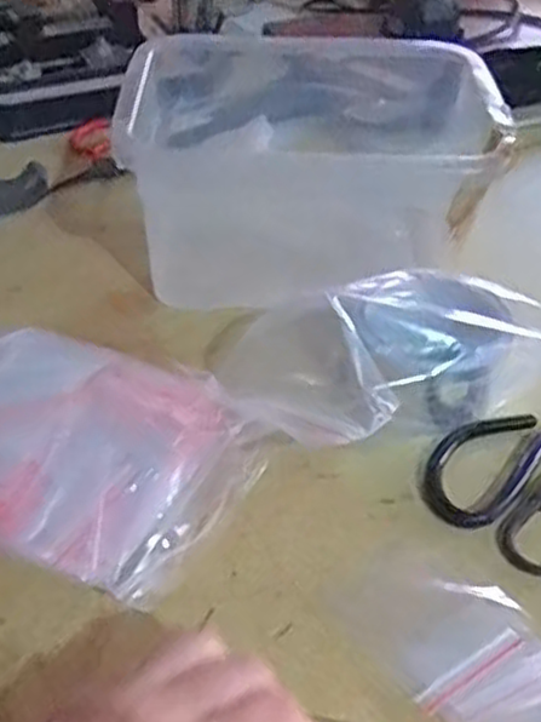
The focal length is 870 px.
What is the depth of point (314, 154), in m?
0.542
